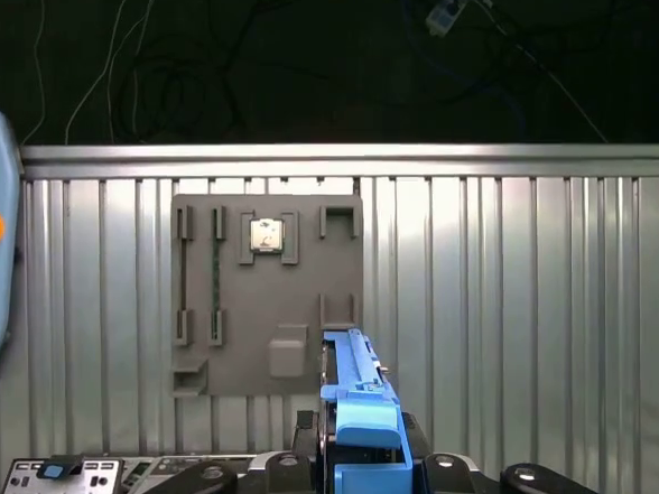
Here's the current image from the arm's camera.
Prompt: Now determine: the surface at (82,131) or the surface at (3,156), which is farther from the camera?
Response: the surface at (82,131)

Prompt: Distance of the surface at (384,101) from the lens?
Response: about 1.35m

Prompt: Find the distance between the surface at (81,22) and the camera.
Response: about 1.33m

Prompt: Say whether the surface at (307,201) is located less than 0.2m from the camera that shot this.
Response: no

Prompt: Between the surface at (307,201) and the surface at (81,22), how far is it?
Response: about 1.28m

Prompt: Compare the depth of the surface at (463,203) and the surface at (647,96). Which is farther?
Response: the surface at (647,96)

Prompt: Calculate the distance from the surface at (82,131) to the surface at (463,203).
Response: about 1.25m

